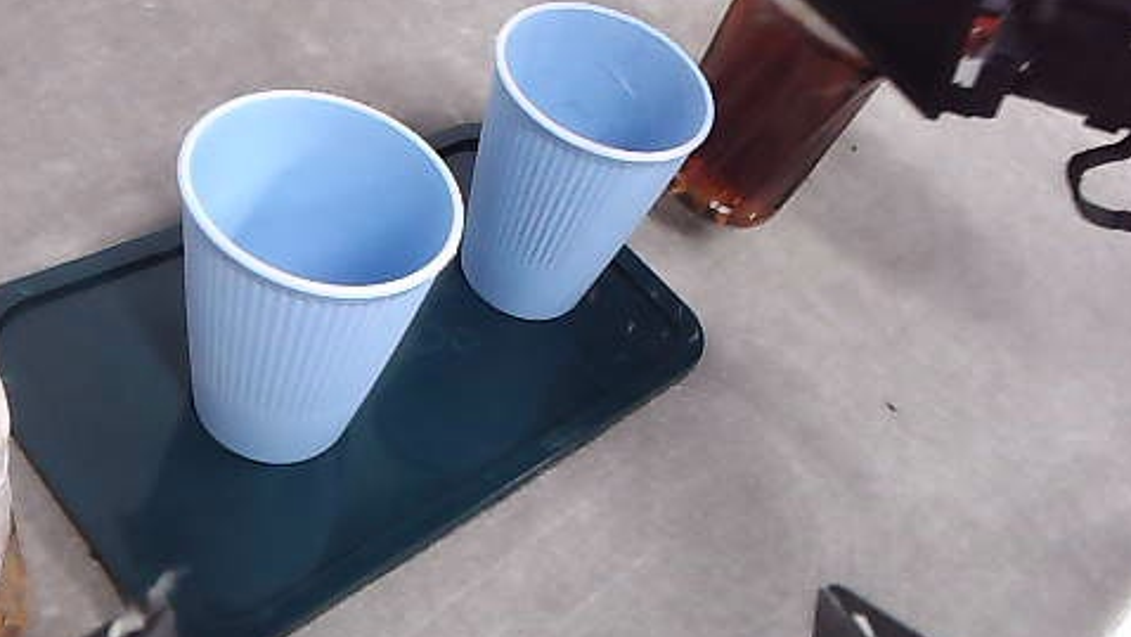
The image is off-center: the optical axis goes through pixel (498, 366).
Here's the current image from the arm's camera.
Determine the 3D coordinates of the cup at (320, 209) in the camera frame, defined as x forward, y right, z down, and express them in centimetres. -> (36.4, -6.0, -5.3)
